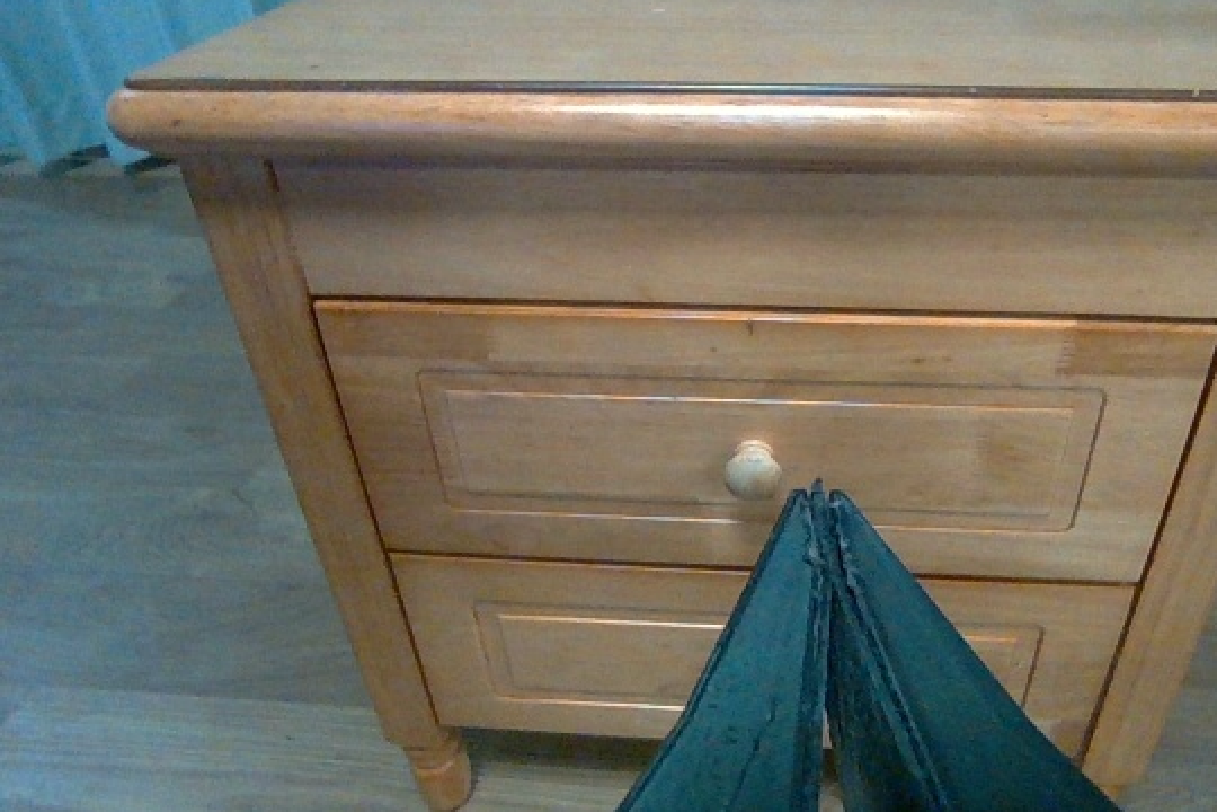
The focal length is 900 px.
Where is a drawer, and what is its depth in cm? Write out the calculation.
Location: (1008, 447)
Endpoints: (348, 422), (1179, 454)
Span in pixels = sqrt((1179 - 348)**2 + (454 - 422)**2) = 832 px
Physical span ~ 37.2 cm
Distance from the camera = focal length * physical span / span in pixels = 900 * 37.2 / 832 = 40.2 cm
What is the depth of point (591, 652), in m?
0.490
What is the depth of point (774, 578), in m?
0.083
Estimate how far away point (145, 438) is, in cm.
97.6
